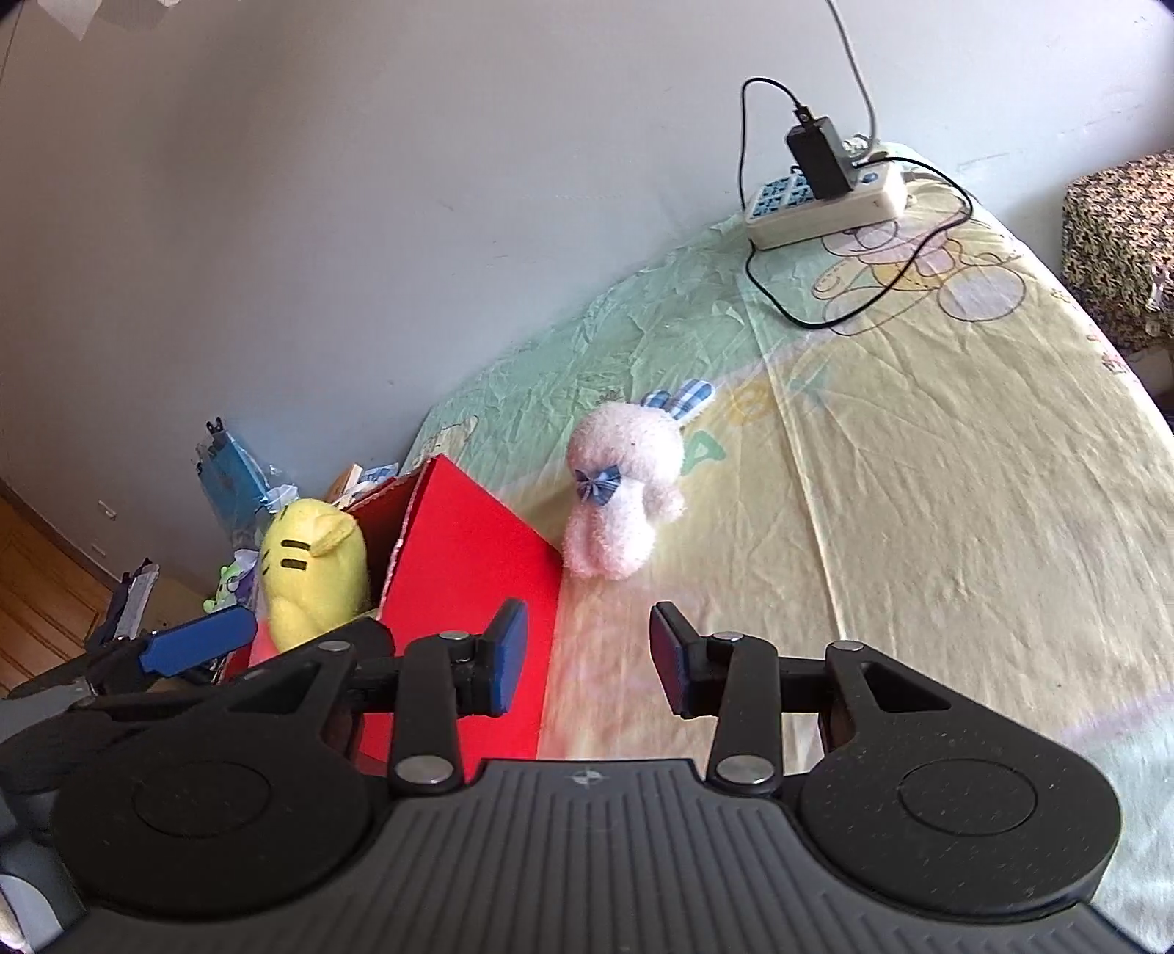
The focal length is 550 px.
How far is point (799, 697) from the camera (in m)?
0.086
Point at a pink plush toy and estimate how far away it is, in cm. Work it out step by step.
Location: (625, 452)
Endpoints: (566, 460), (677, 487)
Size in the image = √((677 - 566)² + (487 - 460)²) = 114 px
Actual size ≈ 7.7 cm
Distance from the camera = focal length · actual size / size in the image = 550 · 7.7 / 114 = 37.1 cm
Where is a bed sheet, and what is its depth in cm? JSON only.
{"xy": [943, 478], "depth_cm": 24.0}
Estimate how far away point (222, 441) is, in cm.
94.3
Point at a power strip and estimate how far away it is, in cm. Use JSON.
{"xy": [784, 213], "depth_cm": 44.6}
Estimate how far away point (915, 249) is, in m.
0.349
